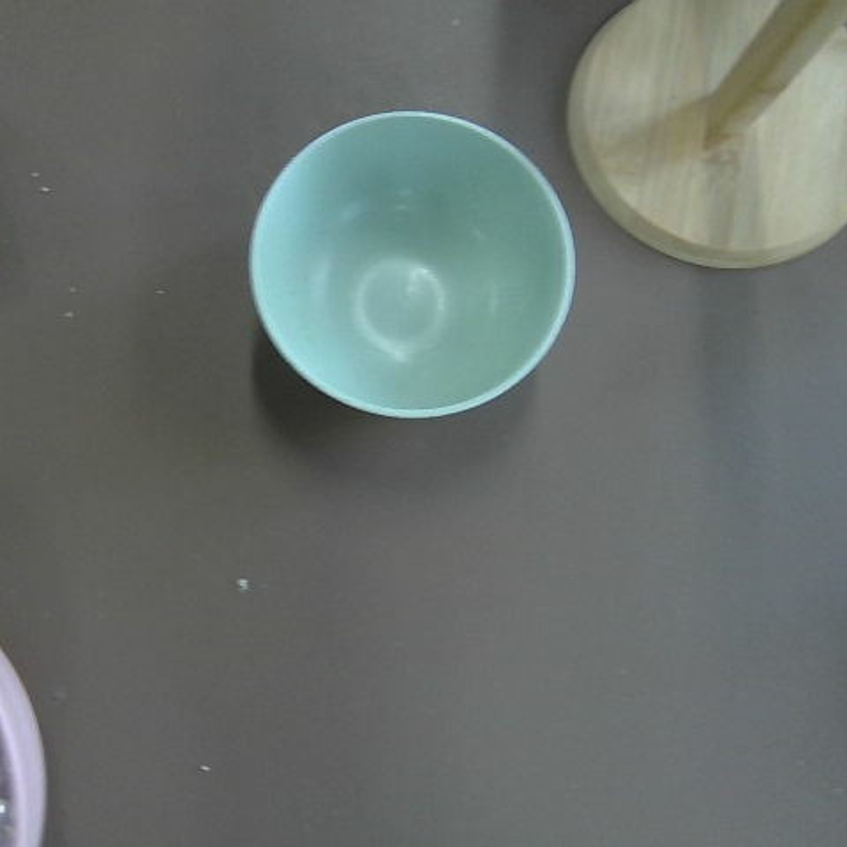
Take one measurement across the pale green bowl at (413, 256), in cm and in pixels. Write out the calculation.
Physical span ≈ 13.4 cm
Opposite edges: (253, 280), (573, 248)
Span in pixels = √((573 - 253)² + (280 - 248)²) = 322 px
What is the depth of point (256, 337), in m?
0.399
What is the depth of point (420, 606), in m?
0.374
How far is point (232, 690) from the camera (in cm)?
37.1
